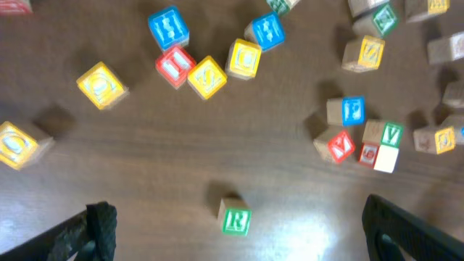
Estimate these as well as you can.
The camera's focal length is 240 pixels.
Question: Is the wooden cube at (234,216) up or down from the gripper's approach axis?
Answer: down

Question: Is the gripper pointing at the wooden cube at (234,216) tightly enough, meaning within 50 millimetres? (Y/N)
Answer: N

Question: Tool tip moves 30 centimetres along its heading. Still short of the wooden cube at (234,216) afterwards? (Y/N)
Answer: N

